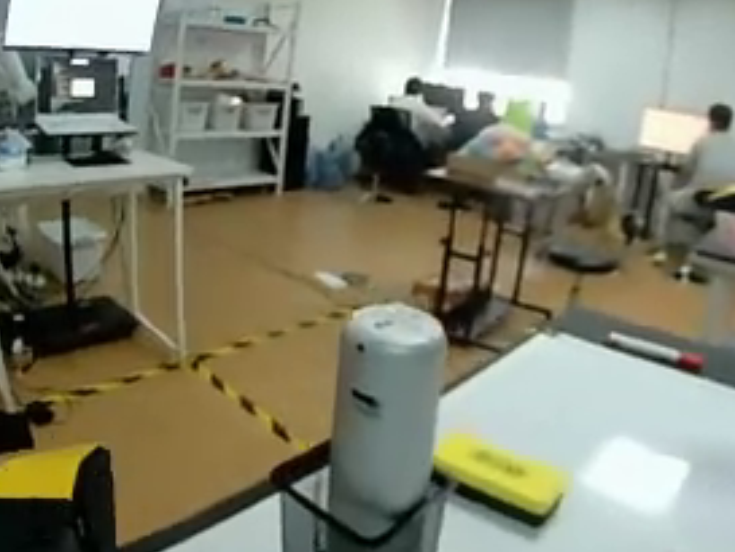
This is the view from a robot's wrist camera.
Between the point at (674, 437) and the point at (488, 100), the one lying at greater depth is the point at (488, 100).
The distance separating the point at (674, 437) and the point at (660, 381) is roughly 0.4 feet.
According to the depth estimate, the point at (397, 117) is 17.7 feet from the camera.
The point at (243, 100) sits 15.7 feet from the camera.
